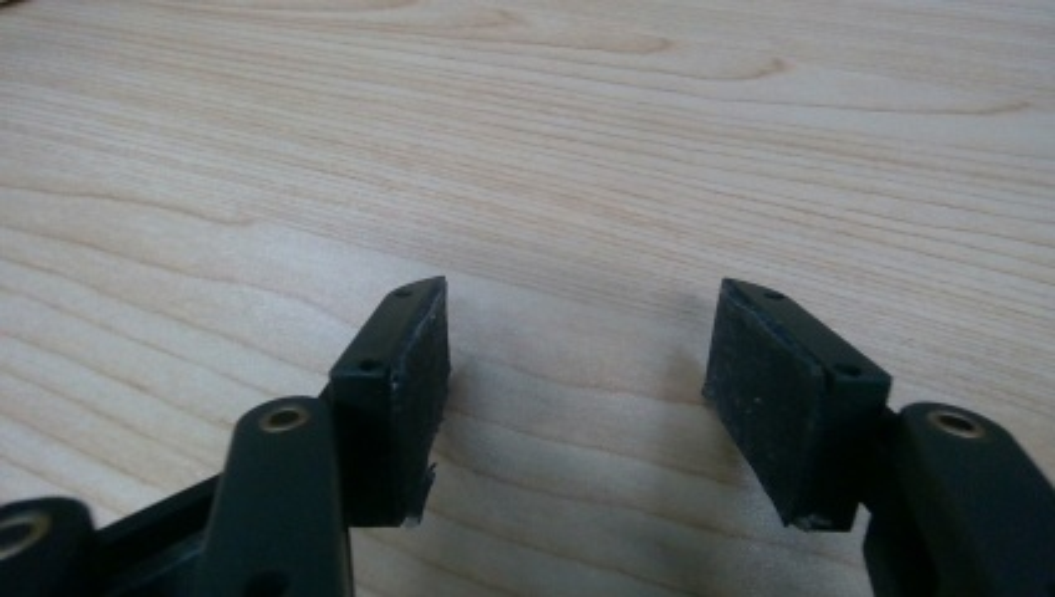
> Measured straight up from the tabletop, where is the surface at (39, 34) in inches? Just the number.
0.0
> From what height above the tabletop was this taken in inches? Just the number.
4.0
